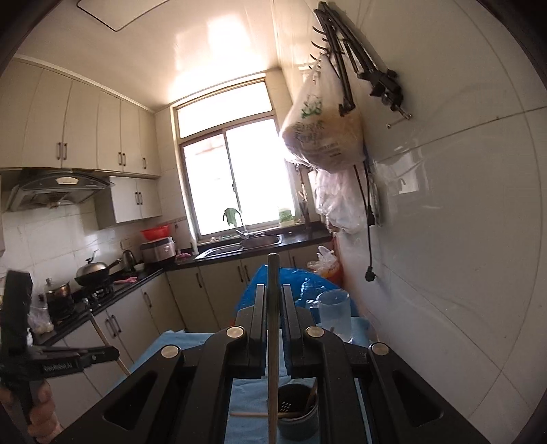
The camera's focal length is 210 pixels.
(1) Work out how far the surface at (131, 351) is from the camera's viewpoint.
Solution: ~1023 millimetres.
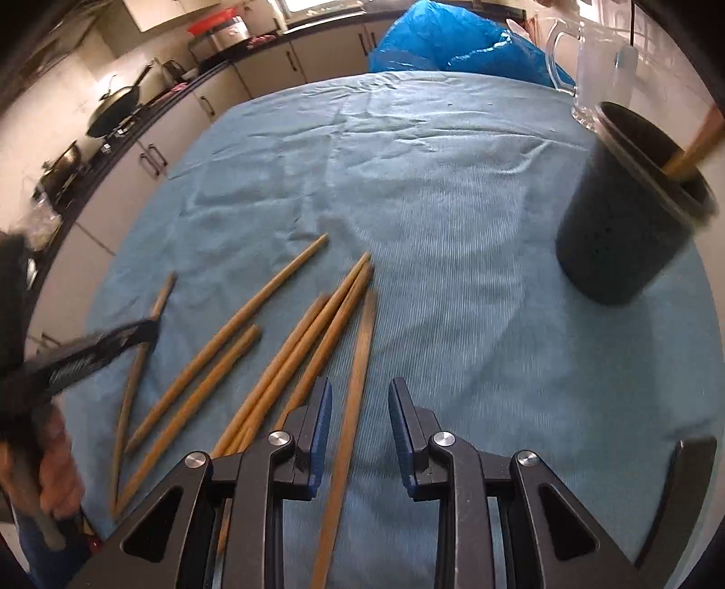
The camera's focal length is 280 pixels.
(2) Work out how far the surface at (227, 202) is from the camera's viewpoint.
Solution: ~237 millimetres.
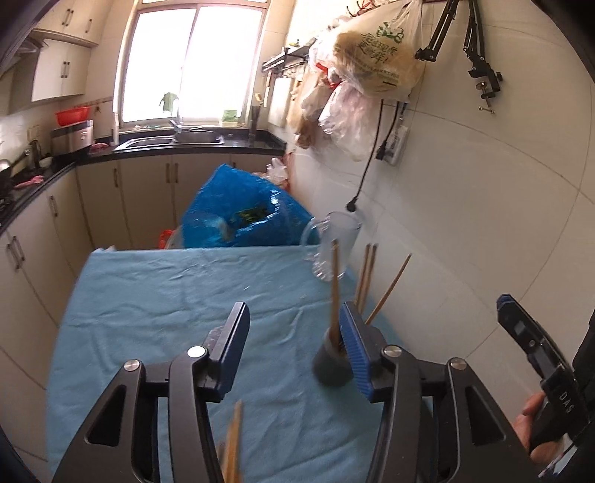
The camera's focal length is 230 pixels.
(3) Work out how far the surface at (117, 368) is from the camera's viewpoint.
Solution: ~248 millimetres.
